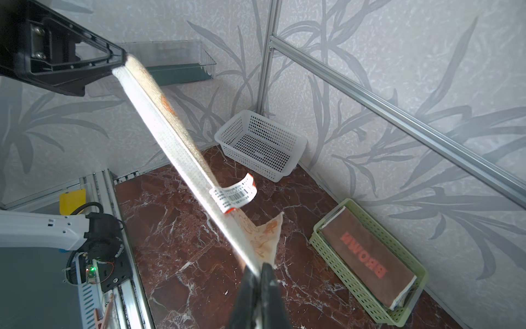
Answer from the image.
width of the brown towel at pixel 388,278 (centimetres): 13
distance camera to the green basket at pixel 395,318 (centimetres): 48
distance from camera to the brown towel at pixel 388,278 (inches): 21
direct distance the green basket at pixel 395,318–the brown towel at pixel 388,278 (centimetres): 9
